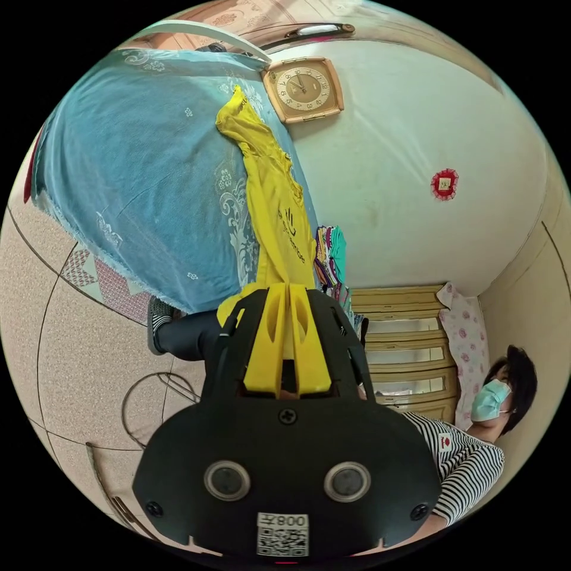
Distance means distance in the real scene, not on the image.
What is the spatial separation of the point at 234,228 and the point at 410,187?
4.664 ft

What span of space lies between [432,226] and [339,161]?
1104mm

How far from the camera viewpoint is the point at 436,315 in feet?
5.716

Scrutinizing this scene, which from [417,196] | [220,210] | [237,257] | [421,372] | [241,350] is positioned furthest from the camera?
[421,372]

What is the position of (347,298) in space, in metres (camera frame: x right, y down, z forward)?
(0.688, 0.091, 1.888)

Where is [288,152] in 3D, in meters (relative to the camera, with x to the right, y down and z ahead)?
(-0.003, -0.822, 0.798)

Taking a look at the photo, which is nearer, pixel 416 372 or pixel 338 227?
pixel 338 227

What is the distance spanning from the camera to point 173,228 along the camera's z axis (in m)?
0.232

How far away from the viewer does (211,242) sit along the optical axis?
305 millimetres

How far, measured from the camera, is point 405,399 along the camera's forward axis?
148.8 centimetres

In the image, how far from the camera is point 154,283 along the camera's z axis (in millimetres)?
382

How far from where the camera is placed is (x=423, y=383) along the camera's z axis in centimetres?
151.3

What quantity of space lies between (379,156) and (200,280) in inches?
52.80

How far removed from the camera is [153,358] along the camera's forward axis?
60.6cm

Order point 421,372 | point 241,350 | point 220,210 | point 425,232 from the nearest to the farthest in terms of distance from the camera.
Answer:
point 241,350 < point 220,210 < point 425,232 < point 421,372

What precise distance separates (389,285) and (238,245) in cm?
240.7

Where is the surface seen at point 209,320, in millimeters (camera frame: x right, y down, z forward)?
(-224, 83, 441)

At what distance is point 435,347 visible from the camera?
5.270ft

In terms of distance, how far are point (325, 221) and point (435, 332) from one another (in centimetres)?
201.6

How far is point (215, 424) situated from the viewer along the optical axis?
43mm

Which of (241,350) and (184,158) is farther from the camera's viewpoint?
(184,158)

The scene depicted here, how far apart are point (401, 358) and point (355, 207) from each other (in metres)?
1.866

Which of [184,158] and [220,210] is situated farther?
[220,210]
